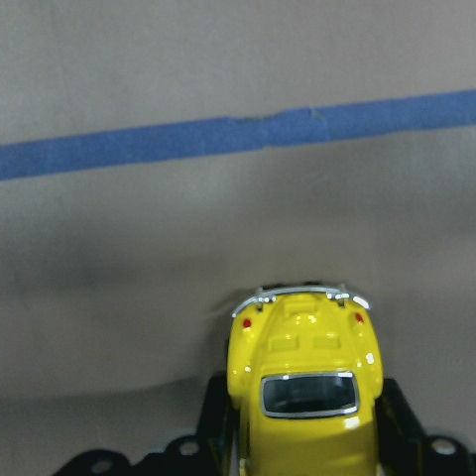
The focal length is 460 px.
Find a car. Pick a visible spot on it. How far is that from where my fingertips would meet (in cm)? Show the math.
Where the fingertips would meet: at (300, 404), depth ≈ 16.0 cm
Car: at (304, 367), depth ≈ 12.9 cm
Ahead = object depth − fingertip depth = 12.9 − 16.0 = -3.1 cm
Right of the fingertips ≈ -0.1 cm
Down from the fingertips ≈ -2.2 cm
Total distance = √(ahead² + right² + down²) = √((-3.1)² + (-0.1)² + (-2.2)²) = 3.8 cm
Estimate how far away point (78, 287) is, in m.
0.149
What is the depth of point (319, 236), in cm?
14.6
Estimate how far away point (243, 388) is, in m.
0.134
